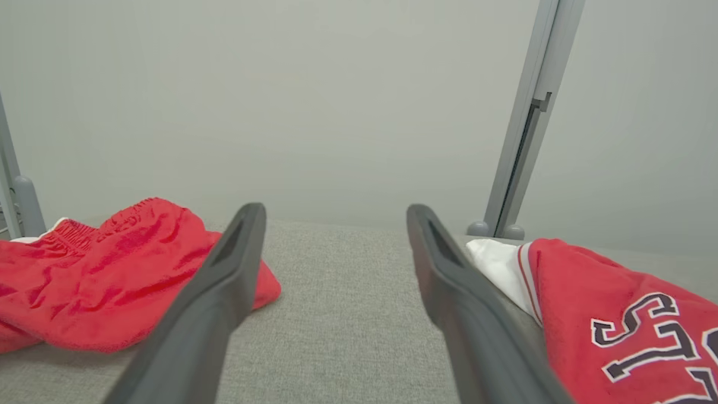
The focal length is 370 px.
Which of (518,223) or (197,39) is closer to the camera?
(197,39)

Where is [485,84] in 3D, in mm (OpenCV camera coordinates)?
(220, -204, 643)

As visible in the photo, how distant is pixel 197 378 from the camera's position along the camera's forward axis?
0.06 m

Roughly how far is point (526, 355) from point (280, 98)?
660mm

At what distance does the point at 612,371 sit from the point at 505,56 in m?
0.54

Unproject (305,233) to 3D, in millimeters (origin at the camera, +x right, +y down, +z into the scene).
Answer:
(-62, 36, 433)

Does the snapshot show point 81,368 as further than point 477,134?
No

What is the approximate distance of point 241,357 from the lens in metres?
0.25

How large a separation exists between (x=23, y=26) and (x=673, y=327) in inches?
38.58

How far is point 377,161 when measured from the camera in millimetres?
710

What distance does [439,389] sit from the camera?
0.797 feet

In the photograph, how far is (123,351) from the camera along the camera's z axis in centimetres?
24.8

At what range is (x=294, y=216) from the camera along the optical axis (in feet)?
2.51

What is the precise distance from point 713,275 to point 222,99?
74.6cm

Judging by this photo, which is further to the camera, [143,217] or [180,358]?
[143,217]

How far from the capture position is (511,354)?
0.06 metres

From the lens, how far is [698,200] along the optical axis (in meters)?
0.72

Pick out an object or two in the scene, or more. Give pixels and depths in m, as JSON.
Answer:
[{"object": "garment", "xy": [659, 383], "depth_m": 0.211}, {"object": "shorts", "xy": [68, 284], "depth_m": 0.266}]
